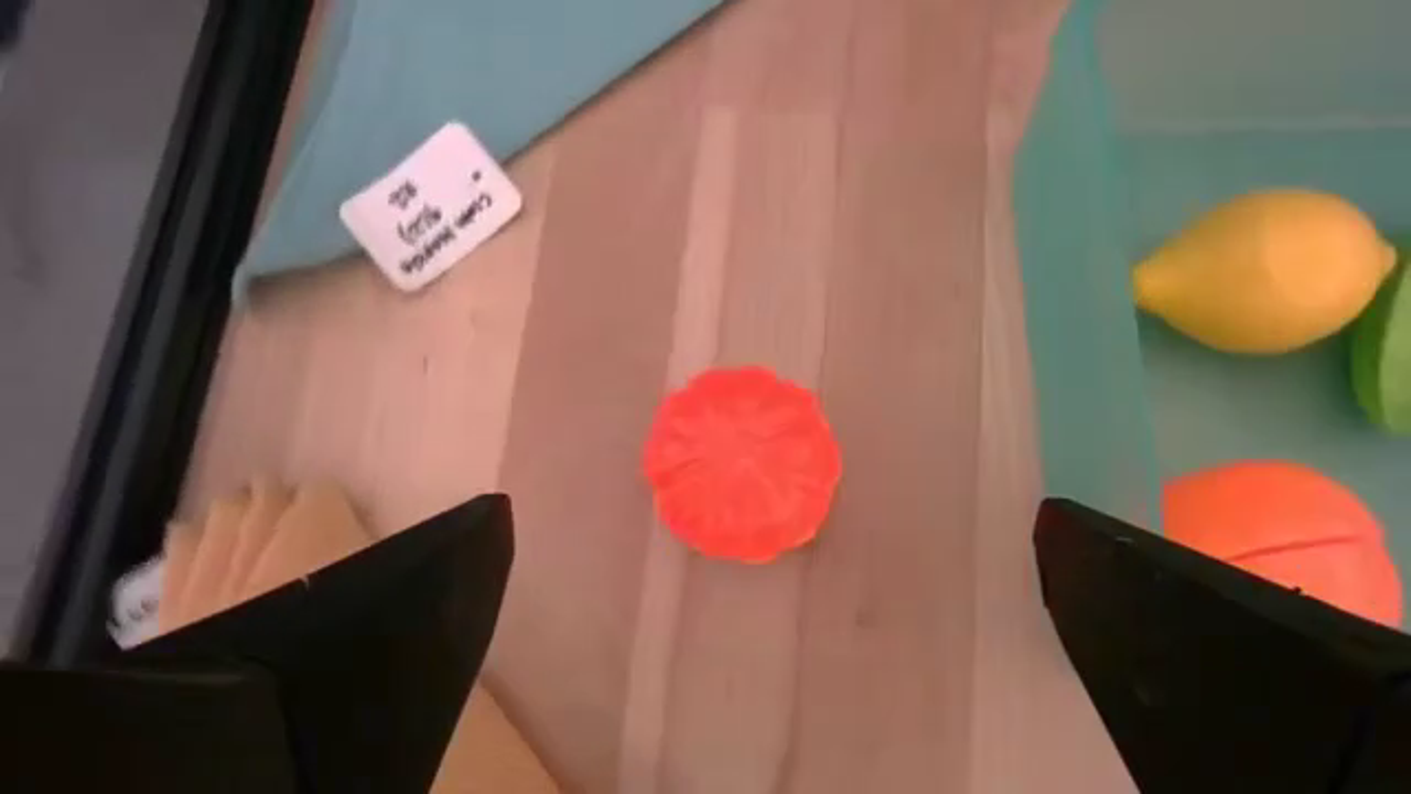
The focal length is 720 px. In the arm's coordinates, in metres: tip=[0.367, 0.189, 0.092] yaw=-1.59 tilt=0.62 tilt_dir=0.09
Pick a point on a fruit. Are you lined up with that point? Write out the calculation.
Fruit: at (1266, 276)
Going straight down, the gripper lands at: (777, 557)
Offset right in the picture ≈ 0.125 m
Offset up in the picture ≈ 0.066 m
Picture right, in the arm's axes = (cos(yaw), sin(yaw)) = (cos(-1.59), sin(-1.59)) = (-0.019, -1.000)
Picture up, in the arm's axes = (-sin(yaw), cos(yaw)) = (1.000, -0.019)
Move = offset right × picture right + offset up × picture up = 0.125 × (-0.019, -1.000) + 0.066 × (1.000, -0.019) = (0.064, -0.126) m
Target = tip + move = (0.367, 0.189) + (0.064, -0.126) = (0.431, 0.063) m
Length of the move = √(0.064² + (-0.126)²) = 0.141 m
Lined up (within 0.02 m)? 0.141 ≥ 0.02, so no
